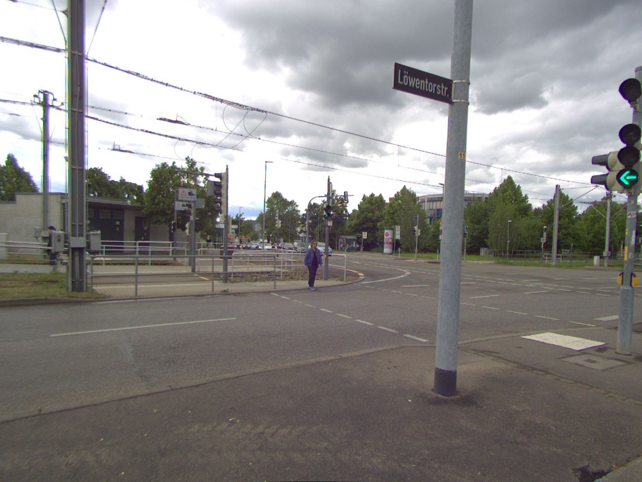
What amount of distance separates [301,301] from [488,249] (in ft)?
200

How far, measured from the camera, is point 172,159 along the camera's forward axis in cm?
2989

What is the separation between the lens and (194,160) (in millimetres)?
31929

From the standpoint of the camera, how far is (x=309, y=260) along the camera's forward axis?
12879 millimetres

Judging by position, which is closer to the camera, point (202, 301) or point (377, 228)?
point (202, 301)

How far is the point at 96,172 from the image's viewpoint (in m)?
47.9

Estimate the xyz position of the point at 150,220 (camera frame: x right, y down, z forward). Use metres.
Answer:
(-14.57, -1.69, 33.49)

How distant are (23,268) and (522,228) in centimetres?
5520

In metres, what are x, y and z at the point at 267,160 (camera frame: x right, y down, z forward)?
(-4.78, -6.99, 35.55)

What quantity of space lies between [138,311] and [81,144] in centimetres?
480

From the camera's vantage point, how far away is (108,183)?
48517mm

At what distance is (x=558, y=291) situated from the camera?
44.2 feet

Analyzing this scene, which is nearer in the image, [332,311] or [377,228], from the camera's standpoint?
[332,311]

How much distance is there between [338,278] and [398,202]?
5986cm

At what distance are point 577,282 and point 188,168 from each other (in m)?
27.3

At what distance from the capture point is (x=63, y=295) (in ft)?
28.7

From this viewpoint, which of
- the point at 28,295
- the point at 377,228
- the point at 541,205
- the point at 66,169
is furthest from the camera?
the point at 377,228

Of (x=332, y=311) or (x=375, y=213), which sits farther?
(x=375, y=213)

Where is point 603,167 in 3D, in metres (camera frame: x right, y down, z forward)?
(4.13, -1.03, 5.84)

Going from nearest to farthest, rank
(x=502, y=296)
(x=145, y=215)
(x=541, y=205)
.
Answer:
1. (x=502, y=296)
2. (x=145, y=215)
3. (x=541, y=205)

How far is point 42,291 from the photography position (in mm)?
8747

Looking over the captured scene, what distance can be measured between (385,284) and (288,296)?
4657 millimetres

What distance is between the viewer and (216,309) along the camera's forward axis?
26.3 ft
